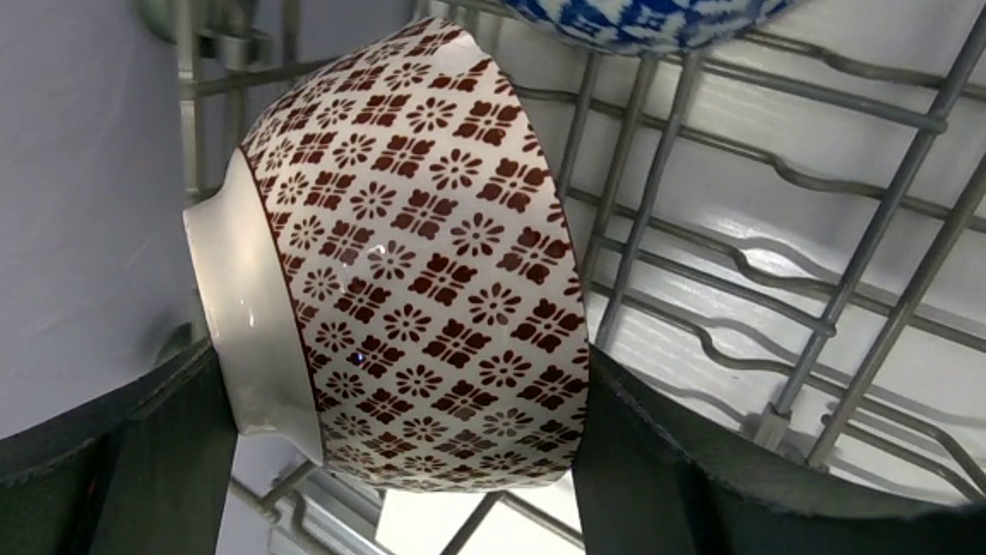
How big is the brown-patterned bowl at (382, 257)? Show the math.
Real size ≈ 8.4 cm
Edges: (336, 62), (439, 488)
Apparent size = √((439 - 336)² + (488 - 62)²) = 438 px
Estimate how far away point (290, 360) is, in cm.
11.7
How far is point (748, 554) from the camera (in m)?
0.06
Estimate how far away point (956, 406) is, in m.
0.18
